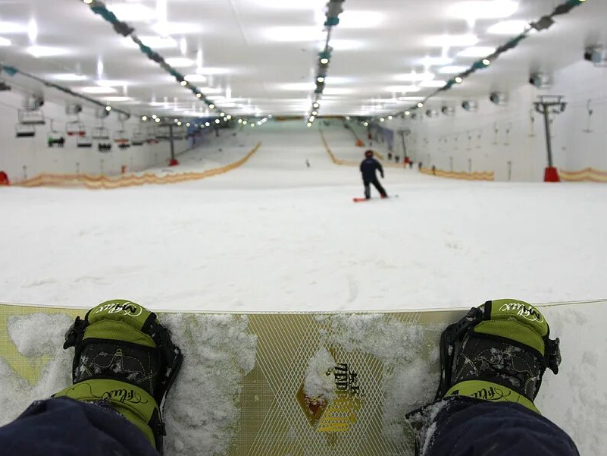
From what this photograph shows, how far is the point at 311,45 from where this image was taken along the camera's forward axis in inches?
608

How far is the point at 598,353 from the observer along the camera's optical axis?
2.24 metres

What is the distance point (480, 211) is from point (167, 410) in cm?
676

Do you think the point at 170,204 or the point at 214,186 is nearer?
the point at 170,204

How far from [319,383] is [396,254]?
3.25 meters

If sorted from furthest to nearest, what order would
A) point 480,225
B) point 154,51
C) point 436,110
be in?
point 436,110, point 154,51, point 480,225

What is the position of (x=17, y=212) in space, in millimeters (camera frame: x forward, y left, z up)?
(8900, 4296, 227)

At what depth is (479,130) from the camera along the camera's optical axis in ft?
92.9

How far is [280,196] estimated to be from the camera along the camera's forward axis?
41.6 feet

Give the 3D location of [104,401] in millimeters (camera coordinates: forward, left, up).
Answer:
(2049, 686, -600)

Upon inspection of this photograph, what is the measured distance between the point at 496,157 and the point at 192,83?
1328 centimetres

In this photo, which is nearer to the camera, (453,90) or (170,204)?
(170,204)

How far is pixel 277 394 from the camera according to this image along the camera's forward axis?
226 centimetres

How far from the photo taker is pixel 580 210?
8127 mm

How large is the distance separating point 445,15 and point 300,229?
26.4ft

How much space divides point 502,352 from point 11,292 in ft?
11.7

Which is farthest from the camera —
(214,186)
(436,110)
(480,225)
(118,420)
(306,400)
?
(436,110)

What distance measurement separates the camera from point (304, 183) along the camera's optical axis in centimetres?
2086

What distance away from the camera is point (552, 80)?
20481 millimetres

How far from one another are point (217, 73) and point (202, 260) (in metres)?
16.8

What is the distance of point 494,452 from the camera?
150 centimetres

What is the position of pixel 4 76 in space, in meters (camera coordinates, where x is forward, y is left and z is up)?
(20.76, 10.45, 5.30)
